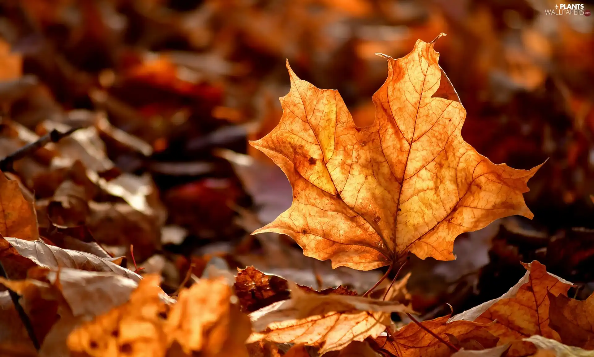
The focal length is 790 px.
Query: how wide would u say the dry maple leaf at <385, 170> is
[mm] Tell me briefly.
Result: The dry maple leaf at <385, 170>: about 98 millimeters.
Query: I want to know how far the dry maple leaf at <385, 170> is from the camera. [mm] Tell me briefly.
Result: About 280 millimeters.
